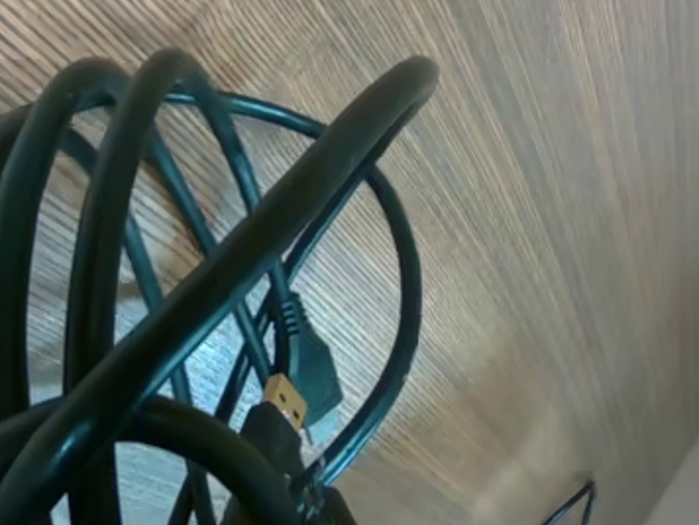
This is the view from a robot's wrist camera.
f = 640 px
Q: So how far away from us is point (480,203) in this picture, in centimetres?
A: Estimated at 31.1 centimetres.
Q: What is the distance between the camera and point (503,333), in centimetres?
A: It's 37.8 centimetres away.
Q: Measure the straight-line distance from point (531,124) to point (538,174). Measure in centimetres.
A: Straight line: 3.3 centimetres.
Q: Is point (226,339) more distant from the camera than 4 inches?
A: Yes.
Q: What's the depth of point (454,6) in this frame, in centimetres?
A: About 25.1 centimetres.
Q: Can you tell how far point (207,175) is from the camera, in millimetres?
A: 197 millimetres, roughly.
